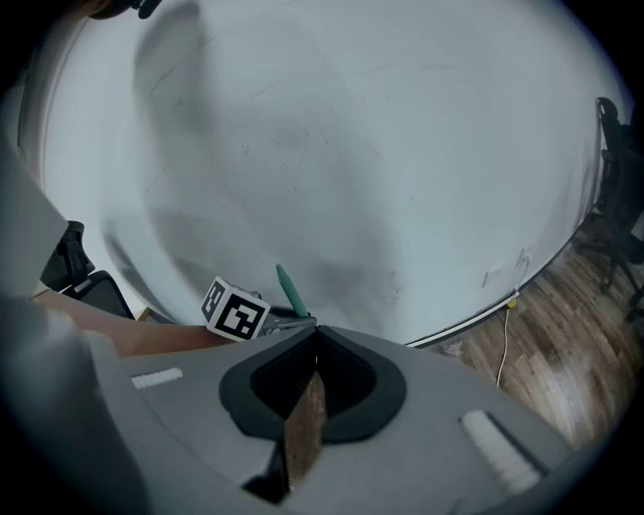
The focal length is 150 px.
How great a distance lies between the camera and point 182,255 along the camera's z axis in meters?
0.318

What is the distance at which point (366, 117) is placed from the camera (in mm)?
176

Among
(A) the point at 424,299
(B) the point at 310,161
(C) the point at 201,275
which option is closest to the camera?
(B) the point at 310,161

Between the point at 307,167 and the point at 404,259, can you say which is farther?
the point at 404,259

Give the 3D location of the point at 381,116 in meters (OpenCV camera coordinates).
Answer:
(0.095, -0.206, 0.173)

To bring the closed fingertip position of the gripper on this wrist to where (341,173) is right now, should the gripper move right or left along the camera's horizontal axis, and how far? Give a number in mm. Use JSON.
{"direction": "right", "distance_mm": 44}

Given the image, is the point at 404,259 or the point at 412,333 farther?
the point at 412,333

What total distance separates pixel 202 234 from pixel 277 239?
6.76 inches

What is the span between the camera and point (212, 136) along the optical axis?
185 millimetres

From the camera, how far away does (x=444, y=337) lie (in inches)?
21.79

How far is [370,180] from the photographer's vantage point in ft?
0.756

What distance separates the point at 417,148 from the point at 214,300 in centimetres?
38.0

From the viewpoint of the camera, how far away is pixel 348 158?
0.699 ft

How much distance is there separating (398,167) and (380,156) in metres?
0.037

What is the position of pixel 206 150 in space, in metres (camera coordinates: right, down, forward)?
(-0.191, -0.176, 0.197)

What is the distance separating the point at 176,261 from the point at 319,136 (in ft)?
1.490

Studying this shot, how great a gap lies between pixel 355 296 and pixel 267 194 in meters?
0.310

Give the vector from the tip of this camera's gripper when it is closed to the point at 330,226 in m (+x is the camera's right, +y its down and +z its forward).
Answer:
(0.029, -0.102, 0.171)

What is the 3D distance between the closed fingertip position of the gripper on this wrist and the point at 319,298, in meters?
0.282

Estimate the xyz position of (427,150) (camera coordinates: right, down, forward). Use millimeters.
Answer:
(182, -172, 195)

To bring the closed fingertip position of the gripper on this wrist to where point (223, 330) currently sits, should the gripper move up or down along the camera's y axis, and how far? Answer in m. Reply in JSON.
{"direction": "down", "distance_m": 0.046}

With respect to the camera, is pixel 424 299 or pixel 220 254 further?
pixel 424 299

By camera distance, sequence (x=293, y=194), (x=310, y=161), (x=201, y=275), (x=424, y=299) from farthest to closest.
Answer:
(x=424, y=299)
(x=201, y=275)
(x=293, y=194)
(x=310, y=161)

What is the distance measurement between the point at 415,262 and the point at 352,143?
28.2cm

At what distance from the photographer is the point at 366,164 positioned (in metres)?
0.216

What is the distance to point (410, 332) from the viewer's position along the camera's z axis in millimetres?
503

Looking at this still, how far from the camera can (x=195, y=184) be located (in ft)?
0.747
